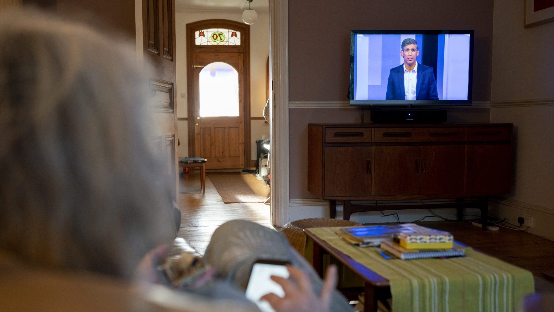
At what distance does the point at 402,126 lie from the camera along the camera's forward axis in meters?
3.68

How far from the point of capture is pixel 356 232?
6.49 feet

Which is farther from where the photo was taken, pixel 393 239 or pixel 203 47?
pixel 203 47

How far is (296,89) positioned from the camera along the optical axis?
4.05 metres

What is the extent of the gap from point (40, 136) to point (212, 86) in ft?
26.2

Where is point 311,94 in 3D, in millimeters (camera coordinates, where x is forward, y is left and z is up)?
(4074, -310, 546)

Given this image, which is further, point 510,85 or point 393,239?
point 510,85

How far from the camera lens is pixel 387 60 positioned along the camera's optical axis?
386 centimetres

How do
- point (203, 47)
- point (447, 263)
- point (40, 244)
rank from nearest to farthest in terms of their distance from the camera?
point (40, 244), point (447, 263), point (203, 47)

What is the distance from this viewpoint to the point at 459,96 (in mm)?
3979

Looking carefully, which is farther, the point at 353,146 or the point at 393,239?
the point at 353,146

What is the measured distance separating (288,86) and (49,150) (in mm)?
3679

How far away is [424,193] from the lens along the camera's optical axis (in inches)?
147

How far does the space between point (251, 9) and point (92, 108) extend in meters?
7.54

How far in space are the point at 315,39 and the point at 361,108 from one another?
0.73 metres

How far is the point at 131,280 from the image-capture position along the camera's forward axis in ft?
1.44

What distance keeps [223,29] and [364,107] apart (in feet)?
15.9

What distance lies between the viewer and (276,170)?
161 inches

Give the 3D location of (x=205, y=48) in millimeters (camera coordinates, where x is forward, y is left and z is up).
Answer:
(8117, 1262, 1913)

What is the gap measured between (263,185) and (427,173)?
3.13m

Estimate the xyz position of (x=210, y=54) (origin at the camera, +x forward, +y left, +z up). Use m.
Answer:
(8.17, 1.18, 1.81)

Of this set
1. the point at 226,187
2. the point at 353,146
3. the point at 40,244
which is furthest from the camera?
the point at 226,187

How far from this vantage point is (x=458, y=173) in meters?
3.79
